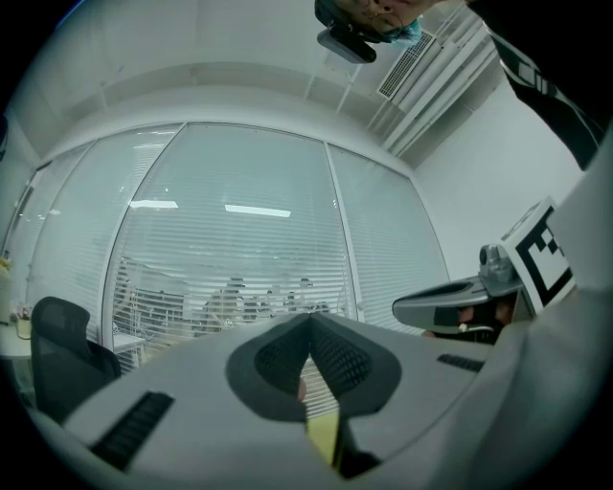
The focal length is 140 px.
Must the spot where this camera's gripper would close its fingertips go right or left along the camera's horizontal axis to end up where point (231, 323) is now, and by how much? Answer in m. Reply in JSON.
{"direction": "left", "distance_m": 0.271}

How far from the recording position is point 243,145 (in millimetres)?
741

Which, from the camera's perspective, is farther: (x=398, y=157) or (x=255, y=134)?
(x=398, y=157)

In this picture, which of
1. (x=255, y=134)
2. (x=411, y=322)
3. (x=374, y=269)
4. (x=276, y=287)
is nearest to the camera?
(x=411, y=322)

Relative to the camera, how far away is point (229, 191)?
1.974 ft

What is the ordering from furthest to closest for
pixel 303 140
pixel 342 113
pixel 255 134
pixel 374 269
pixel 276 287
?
pixel 342 113, pixel 303 140, pixel 255 134, pixel 374 269, pixel 276 287

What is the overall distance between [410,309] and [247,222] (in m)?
0.600

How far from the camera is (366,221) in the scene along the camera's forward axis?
0.814 meters

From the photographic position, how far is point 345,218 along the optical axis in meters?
0.756

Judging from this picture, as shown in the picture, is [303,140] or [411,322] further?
[303,140]

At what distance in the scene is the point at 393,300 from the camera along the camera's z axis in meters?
0.671

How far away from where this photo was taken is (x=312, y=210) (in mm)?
711

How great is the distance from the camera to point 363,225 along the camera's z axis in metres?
0.791

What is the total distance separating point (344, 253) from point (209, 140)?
103.7 cm

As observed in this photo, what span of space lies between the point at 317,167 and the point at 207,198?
2.151 feet

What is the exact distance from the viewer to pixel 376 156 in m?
1.281

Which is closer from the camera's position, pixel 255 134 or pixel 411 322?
pixel 411 322

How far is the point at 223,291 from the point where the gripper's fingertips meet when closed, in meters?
0.477

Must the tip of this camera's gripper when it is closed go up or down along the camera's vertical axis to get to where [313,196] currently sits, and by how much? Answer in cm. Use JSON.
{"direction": "up", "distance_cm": 30.3}

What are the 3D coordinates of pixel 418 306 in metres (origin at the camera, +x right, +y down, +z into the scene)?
(0.110, 0.064, 0.118)

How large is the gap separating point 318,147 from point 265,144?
39.2 centimetres

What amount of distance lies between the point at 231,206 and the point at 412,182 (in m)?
1.794

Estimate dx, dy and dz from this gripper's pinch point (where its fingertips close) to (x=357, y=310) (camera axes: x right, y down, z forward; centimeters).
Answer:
(20.9, 24.1, 47.0)

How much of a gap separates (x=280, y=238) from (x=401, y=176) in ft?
4.949

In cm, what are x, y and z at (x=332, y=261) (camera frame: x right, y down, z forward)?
(11.1, 8.3, 63.9)

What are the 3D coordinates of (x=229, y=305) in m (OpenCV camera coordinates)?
(-0.273, 0.218, 0.445)

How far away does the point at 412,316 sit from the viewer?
124mm
